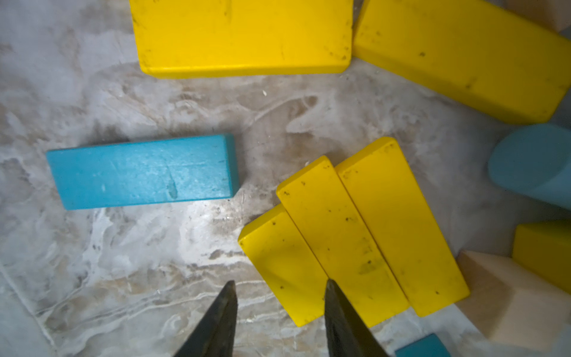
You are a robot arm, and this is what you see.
The gripper-frame move from the fingertips to the teal block at x=187, y=169 is 4.5 cm to the left, 4.9 cm up and 2.4 cm forward.
Lining the jaws up with the yellow bar at x=375, y=174 requires a translation of 4.3 cm to the right and 4.7 cm up.
The yellow bar at x=375, y=174 lies ahead of the gripper tips, along the gripper axis, by 2.2 cm.
